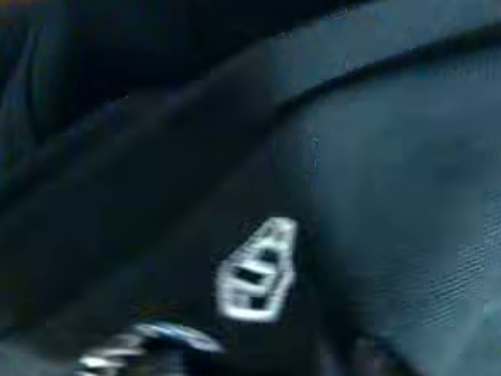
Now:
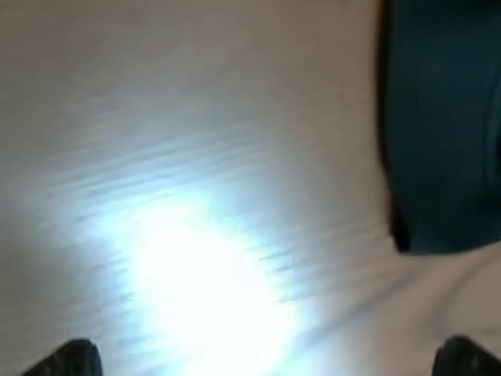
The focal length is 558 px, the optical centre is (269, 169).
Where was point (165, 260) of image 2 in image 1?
out of view
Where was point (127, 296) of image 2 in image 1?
out of view
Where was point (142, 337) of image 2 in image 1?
out of view
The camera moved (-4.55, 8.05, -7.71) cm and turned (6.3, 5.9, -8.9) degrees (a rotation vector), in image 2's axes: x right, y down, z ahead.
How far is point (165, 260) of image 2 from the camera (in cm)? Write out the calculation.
In image 1: out of view, so can't triangulate
Depth ≈ 24.2 cm
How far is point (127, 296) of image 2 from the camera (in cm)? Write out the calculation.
In image 1: out of view, so can't triangulate
Depth ≈ 24.3 cm
